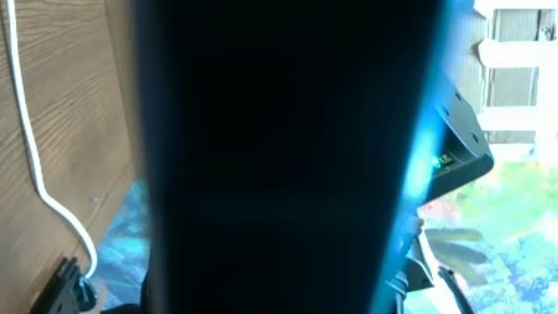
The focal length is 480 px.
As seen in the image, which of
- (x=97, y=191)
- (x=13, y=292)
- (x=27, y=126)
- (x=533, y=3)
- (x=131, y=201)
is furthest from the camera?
(x=131, y=201)

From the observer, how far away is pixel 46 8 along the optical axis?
2.076 feet

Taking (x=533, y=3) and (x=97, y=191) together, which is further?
(x=533, y=3)

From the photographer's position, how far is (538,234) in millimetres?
1174

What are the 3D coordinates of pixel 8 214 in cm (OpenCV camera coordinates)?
(-30.6, 6.6, 51.0)

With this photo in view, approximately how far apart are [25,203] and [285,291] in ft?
1.866

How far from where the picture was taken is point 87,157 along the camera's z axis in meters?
0.753

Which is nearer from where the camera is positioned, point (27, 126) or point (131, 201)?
point (27, 126)

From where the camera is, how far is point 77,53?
0.738 meters

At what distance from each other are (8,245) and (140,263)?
629 mm

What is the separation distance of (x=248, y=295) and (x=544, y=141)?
1.156 metres

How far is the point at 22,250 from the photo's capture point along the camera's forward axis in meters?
0.535

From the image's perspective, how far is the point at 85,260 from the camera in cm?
72.2

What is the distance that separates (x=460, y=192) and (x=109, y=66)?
2.660ft

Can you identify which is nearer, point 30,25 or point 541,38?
point 30,25

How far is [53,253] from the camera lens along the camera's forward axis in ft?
2.019

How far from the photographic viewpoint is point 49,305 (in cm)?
55.8

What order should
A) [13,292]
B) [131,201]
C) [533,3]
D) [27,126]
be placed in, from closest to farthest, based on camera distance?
[13,292]
[27,126]
[533,3]
[131,201]

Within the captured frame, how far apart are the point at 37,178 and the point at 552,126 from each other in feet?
3.305

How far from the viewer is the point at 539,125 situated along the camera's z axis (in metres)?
1.064

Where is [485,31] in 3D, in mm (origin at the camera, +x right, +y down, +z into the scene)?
(402, -248, 978)

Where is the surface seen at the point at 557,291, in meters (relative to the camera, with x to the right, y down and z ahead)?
(0.658, 0.319, 1.235)

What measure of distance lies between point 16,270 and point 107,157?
1.159 feet
